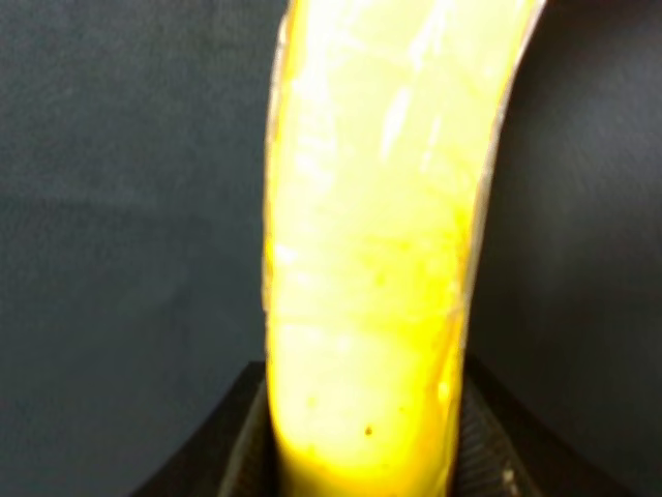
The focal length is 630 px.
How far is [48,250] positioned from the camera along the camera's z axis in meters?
0.203

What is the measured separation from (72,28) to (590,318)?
0.190 meters

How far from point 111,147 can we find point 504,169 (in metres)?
0.125

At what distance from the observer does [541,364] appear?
0.218 m

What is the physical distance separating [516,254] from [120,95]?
0.136 m

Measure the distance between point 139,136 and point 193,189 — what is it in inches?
0.92

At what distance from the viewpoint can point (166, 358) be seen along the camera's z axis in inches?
8.35

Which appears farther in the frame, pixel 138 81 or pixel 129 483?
pixel 129 483

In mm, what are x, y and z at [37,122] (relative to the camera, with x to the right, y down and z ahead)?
(-90, -38, 195)

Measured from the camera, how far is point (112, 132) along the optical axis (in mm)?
197

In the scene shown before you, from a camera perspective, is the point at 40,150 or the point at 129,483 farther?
the point at 129,483

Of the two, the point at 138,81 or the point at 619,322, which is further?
the point at 619,322

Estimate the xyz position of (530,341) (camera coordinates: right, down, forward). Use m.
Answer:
(0.068, 0.033, 0.216)

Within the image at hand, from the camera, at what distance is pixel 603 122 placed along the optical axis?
20.3 centimetres

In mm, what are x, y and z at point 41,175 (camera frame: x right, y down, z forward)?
(-90, -22, 198)

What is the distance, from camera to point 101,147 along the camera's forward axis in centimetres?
19.8

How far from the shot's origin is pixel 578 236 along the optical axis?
210 mm

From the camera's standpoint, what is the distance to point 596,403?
0.729ft

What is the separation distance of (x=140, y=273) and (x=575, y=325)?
5.79 inches

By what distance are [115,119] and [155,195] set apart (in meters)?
0.026

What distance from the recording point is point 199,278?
8.16 inches
